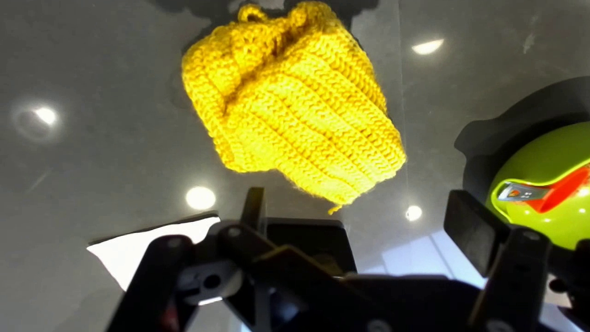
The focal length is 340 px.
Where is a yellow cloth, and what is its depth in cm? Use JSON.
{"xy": [283, 90], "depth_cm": 26.4}
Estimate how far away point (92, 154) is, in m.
0.34
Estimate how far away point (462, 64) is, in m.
0.31
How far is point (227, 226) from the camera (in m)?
0.12
